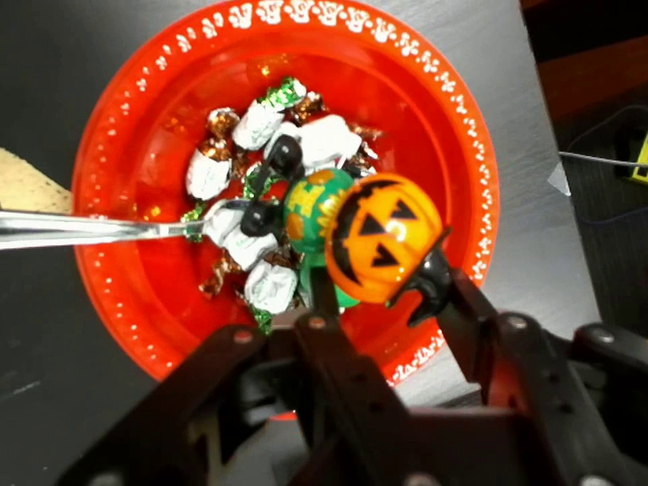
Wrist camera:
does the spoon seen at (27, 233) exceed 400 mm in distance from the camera no
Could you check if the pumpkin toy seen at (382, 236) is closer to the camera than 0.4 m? yes
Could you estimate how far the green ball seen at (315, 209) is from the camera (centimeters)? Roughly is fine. 16
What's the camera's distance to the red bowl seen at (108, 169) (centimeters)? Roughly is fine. 18
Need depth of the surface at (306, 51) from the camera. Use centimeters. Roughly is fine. 20
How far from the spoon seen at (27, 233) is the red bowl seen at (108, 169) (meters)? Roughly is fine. 0.04
